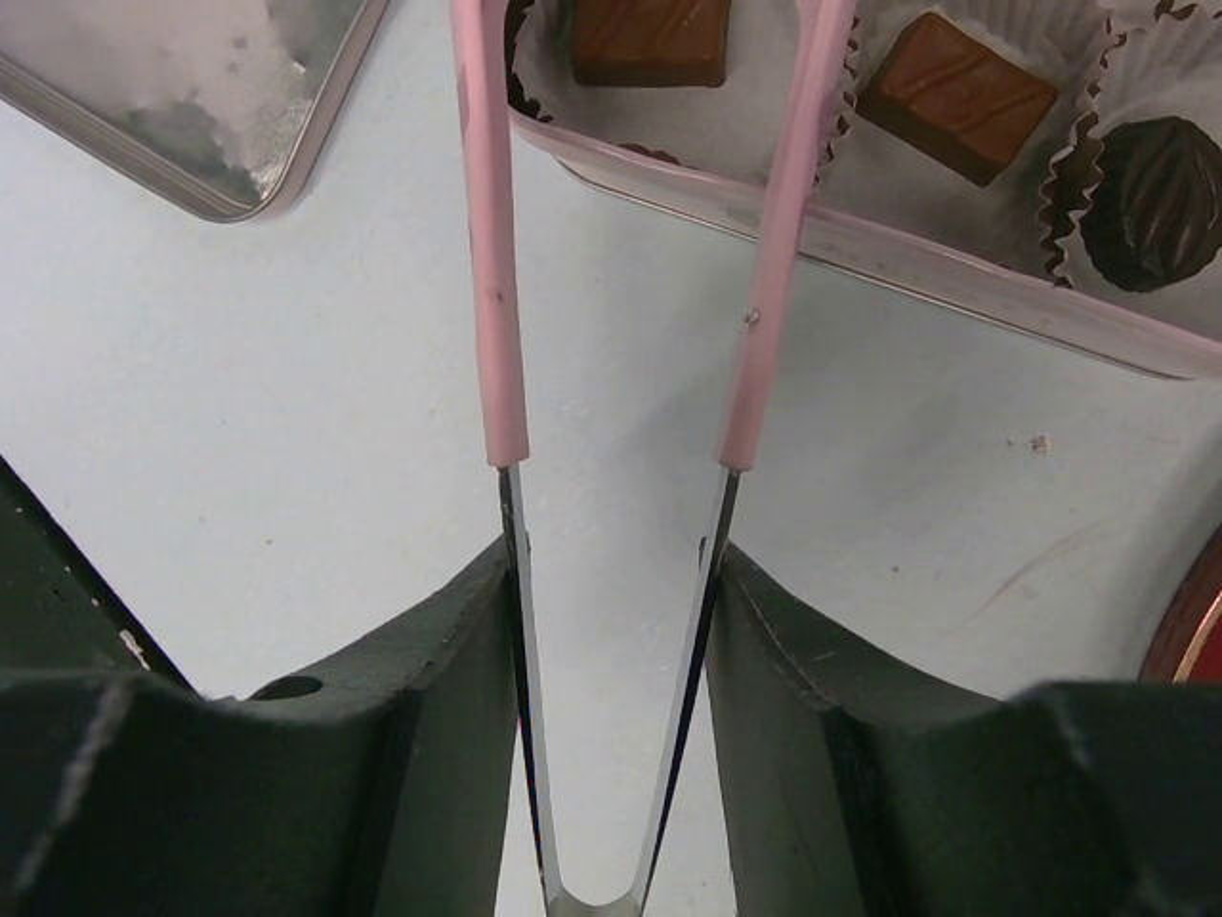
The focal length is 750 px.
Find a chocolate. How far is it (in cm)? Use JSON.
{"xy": [944, 90], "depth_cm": 15.2}
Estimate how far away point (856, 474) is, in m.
0.19
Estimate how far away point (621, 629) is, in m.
0.21
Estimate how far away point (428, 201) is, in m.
0.20
